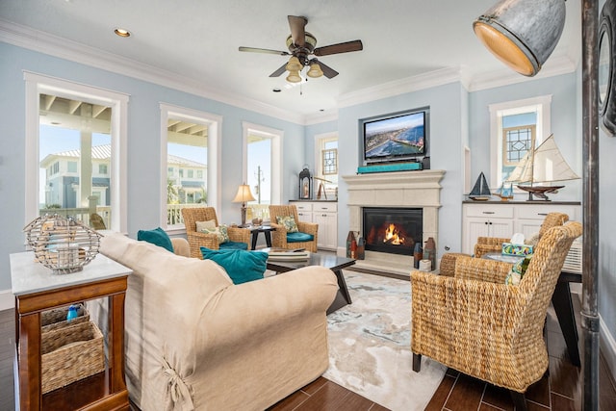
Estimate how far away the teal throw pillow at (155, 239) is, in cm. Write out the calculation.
Edge pixels: (136, 233), (173, 246)
Actual span: about 29.9 cm
Span in pixels = sqrt((173 - 136)^2 + (246 - 233)^2) = 39 px
Focal length: about 300 px
Distance from the camera = focal length * actual span / span in pixels = 300 * 29.9 / 39 = 230.0 cm
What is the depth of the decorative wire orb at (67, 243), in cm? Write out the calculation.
Edge pixels: (25, 237), (101, 237)
Actual span: about 35.5 cm
Span in pixels = 101 - 25 = 76 px
Distance from the camera = focal length * actual span / span in pixels = 300 * 35.5 / 76 = 140.1 cm
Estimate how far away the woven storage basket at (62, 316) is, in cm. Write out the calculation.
Edge pixels: (41, 322), (87, 311)
Actual span: about 29.4 cm
Span in pixels = sqrt((87 - 41)^2 + (322 - 311)^2) = 47 px
Distance from the camera = focal length * actual span / span in pixels = 300 * 29.4 / 47 = 187.7 cm
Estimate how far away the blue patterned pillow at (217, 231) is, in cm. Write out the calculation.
Edge pixels: (202, 232), (227, 227)
Actual span: about 35.4 cm
Span in pixels = sqrt((227 - 202)^2 + (232 - 227)^2) = 25 px
Distance from the camera = focal length * actual span / span in pixels = 300 * 35.4 / 25 = 424.8 cm
